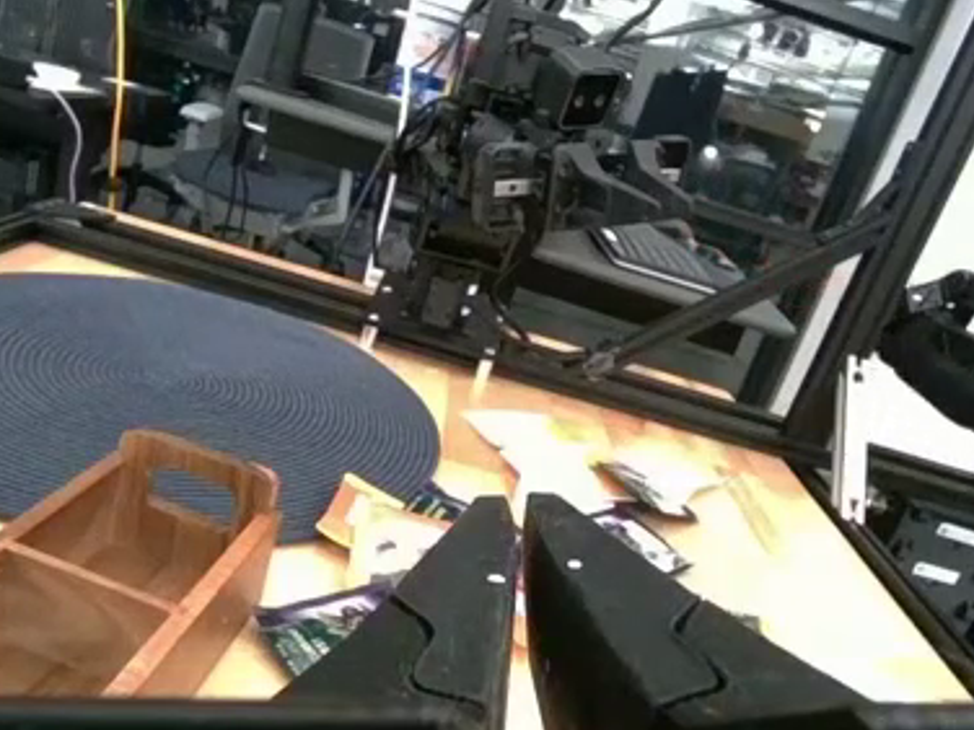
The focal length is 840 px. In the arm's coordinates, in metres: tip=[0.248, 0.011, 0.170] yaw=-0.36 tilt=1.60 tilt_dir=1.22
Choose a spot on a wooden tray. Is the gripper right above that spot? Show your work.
Wooden tray: pixel (94, 607)
Going straight down, the gripper lands: below the image
Offset right in the image ≈ -0.093 m
Offset up in the image ≈ 0.150 m
Image right, in the arm's axes = (cos(yaw), sin(yaw)) = (cos(-0.36), sin(-0.36)) = (0.936, -0.352)
Image up, in the arm's axes = (-sin(yaw), cos(yaw)) = (0.352, 0.936)
Move = offset right × image right + offset up × image up = -0.093 × (0.936, -0.352) + 0.150 × (0.352, 0.936) = (-0.034, 0.173) m
Target = tip + move = (0.248, 0.011) + (-0.034, 0.173) = (0.214, 0.184) m
Length of the move = √((-0.034)² + 0.173²) = 0.176 m
Lined up (within 0.02 m)? 0.176 ≥ 0.02, so no
